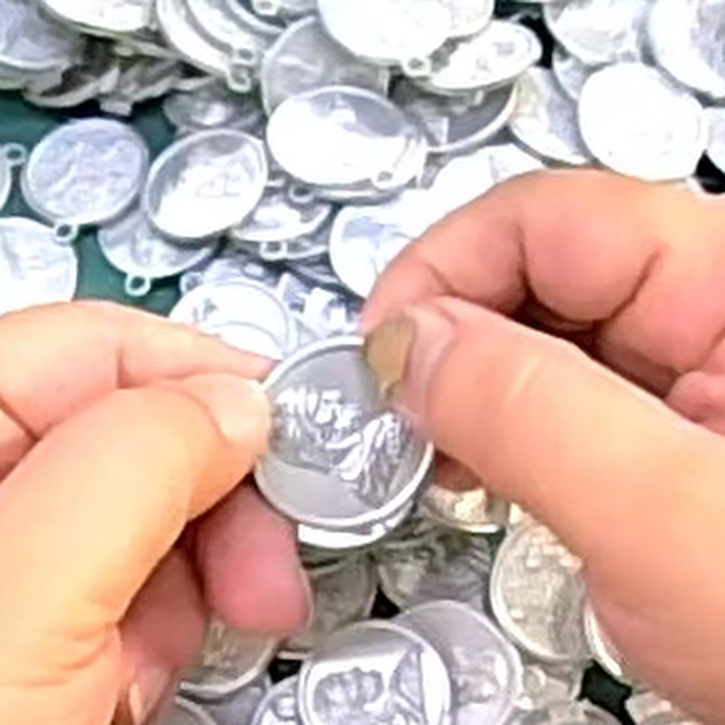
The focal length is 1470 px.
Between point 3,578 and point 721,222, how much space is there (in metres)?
0.109

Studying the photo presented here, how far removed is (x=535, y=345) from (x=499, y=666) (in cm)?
10.0

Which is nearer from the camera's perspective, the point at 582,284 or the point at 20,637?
the point at 20,637

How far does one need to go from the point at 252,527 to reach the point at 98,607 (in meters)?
0.038

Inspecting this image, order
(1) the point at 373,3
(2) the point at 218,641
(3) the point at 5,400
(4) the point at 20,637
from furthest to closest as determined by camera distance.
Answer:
(1) the point at 373,3
(2) the point at 218,641
(3) the point at 5,400
(4) the point at 20,637

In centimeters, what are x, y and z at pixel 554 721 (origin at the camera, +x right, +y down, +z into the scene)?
(3.7, 6.9, 28.1)

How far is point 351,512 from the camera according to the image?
0.226 metres

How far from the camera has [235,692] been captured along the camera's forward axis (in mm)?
280

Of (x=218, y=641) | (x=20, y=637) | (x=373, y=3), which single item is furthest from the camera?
(x=373, y=3)

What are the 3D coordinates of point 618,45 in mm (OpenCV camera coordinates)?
(58, -72, 348)

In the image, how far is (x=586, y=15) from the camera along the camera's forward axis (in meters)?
0.352

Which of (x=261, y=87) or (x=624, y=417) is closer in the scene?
(x=624, y=417)

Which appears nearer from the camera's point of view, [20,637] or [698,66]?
[20,637]

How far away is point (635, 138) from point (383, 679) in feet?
0.449

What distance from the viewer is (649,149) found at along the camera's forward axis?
338 millimetres

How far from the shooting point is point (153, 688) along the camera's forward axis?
0.712 feet

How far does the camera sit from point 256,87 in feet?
1.092

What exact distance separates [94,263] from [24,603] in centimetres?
15.8

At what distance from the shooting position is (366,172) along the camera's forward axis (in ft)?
1.040

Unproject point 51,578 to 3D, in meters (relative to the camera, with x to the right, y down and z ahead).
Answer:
(-0.039, 0.027, 0.183)

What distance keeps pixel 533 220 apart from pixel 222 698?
11.8 centimetres

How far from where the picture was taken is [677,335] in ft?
0.692

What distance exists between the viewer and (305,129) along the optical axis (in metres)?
0.327
